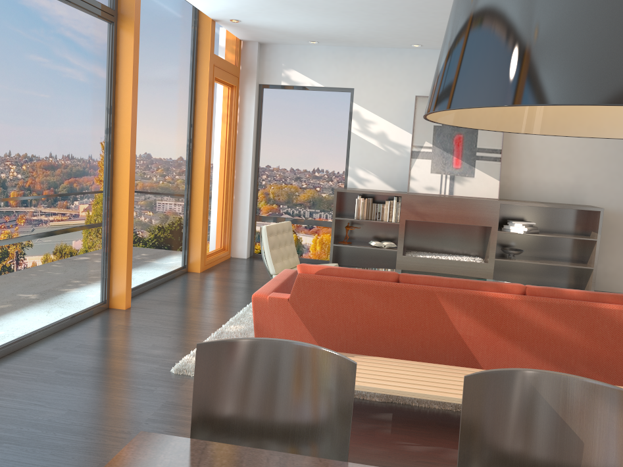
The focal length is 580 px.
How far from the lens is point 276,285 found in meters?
4.10

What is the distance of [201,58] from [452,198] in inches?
143

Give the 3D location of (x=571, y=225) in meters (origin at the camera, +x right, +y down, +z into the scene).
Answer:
(3.49, -0.11, 7.82)

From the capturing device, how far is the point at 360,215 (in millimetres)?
7800

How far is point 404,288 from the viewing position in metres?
3.58

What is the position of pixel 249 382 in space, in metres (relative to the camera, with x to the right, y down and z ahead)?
(-0.19, 0.46, 1.80)

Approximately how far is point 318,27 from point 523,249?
158 inches

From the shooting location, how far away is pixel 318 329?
149 inches

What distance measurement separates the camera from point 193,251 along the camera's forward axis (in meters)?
7.43

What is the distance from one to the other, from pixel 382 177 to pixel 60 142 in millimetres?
4790

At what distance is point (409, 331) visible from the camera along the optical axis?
366 cm

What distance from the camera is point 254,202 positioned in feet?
28.7

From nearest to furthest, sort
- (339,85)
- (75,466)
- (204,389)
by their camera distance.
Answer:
(204,389) < (75,466) < (339,85)

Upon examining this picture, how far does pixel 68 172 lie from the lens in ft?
15.6

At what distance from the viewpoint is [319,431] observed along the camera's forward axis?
5.70ft

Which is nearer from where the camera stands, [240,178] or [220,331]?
[220,331]

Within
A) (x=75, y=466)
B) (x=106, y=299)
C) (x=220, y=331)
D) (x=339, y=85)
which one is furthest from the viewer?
(x=339, y=85)

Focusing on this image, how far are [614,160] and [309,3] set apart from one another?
463 cm

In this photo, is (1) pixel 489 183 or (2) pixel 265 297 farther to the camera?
(1) pixel 489 183

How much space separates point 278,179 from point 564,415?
23.8ft

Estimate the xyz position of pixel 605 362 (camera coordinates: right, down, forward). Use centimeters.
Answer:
(175, 77, 349)

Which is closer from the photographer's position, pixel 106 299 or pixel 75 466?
pixel 75 466

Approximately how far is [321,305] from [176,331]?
5.89 ft
